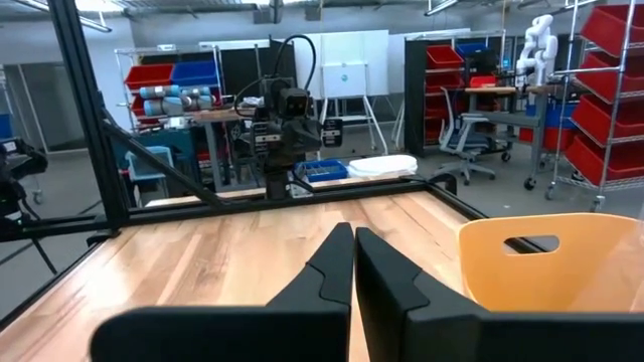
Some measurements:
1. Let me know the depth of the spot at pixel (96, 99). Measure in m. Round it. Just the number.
0.6
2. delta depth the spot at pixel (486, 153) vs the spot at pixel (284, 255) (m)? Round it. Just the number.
3.1
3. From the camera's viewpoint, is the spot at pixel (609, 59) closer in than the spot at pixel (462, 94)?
Yes.
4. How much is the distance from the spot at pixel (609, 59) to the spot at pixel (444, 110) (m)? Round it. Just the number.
2.0
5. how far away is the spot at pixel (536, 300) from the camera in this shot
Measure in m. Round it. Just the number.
0.3
